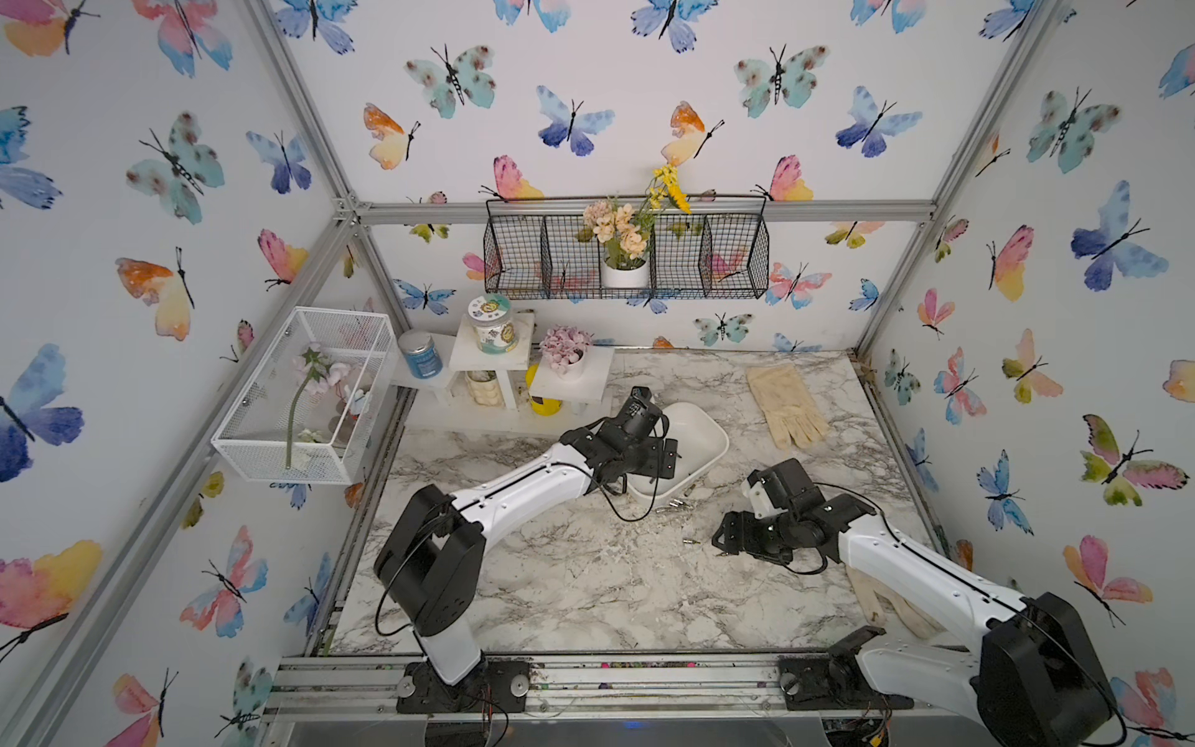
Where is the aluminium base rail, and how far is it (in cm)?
(658, 683), 76.4 cm
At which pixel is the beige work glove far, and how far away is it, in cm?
(788, 411), 110.0 cm
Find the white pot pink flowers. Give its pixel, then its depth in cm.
(565, 347), 88.5 cm
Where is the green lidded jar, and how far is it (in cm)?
(495, 328), 86.2 cm
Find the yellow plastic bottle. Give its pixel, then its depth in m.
(544, 406), 1.045 m
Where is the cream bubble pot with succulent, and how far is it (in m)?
(484, 386), 1.052 m
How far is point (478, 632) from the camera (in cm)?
81.2
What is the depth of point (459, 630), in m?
0.567
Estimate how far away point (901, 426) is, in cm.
113.9
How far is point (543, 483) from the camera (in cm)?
54.9
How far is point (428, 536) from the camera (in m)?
0.513
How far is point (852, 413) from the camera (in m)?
1.111
